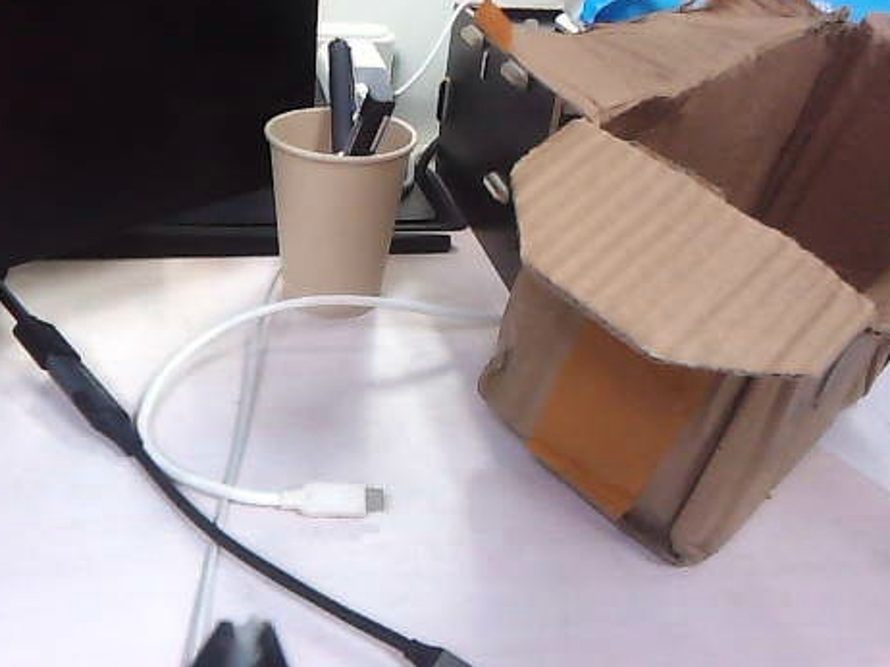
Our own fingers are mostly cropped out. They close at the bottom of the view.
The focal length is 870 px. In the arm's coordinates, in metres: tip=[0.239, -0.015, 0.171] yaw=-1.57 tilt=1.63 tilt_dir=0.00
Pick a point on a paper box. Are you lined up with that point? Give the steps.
Paper box: at (727, 230)
Going straight down, the gripper lands: below the picture
Gap right in the picture: about 0.116 m
Gap up in the picture: about 0.156 m
Picture right, in the arm's axes = (cos(yaw), sin(yaw)) = (cos(-1.57), sin(-1.57)) = (0.001, -1.000)
Picture up, in the arm's axes = (-sin(yaw), cos(yaw)) = (1.000, 0.001)
Move = gap right * picture right + gap up * picture up = 0.116 * (0.001, -1.000) + 0.156 * (1.000, 0.001) = (0.156, -0.116) m
Goal = tip + move = (0.239, -0.015) + (0.156, -0.116) = (0.395, -0.131) m
Distance to move = sqrt(0.156^2 + (-0.116)^2) = 0.194 m
Lined up (within 0.02 m)? 0.194 >= 0.02, so no
